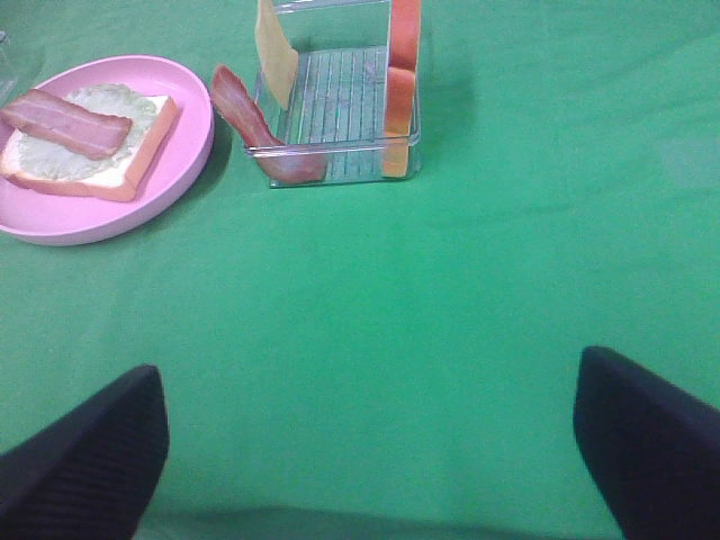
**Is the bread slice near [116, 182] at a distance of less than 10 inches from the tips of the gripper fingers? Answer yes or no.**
no

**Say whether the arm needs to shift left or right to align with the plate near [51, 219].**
left

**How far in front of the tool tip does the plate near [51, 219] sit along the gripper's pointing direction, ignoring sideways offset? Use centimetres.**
32.7 centimetres

